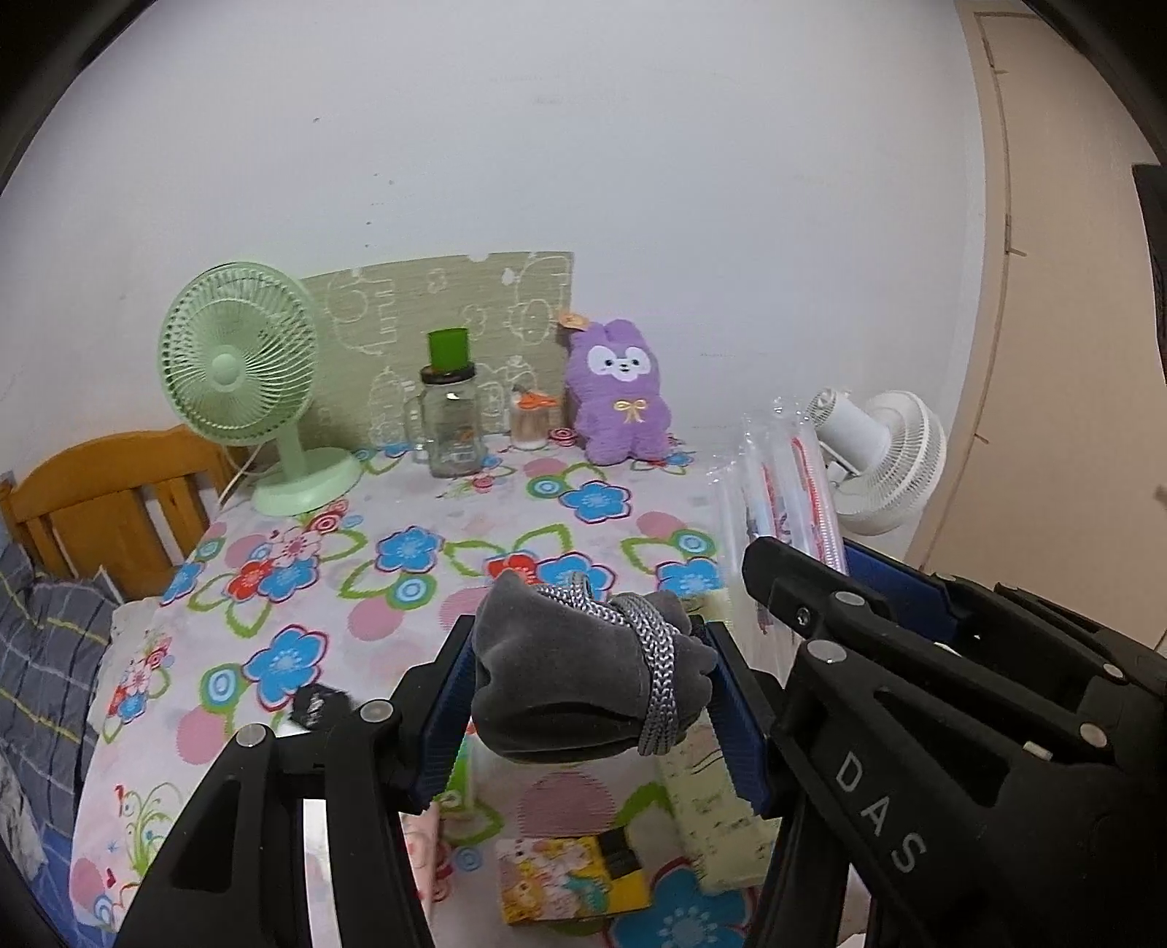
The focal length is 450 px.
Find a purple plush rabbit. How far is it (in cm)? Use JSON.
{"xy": [613, 380], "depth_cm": 59.1}
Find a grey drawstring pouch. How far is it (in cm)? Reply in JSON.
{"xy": [569, 686], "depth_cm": 8.1}
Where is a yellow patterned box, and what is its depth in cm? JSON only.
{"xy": [577, 876], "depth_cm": 17.1}
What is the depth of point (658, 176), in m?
0.541
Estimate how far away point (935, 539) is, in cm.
101.9
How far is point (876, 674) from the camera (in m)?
0.055
